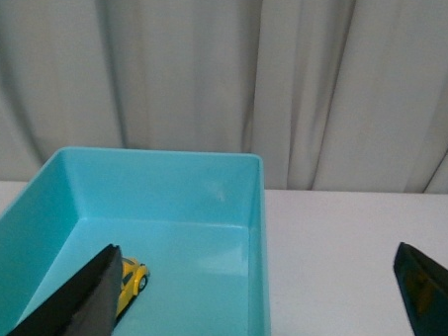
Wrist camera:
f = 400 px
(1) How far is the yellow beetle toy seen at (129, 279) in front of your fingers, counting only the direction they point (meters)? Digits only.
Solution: 0.199
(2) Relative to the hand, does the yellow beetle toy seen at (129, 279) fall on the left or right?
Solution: left
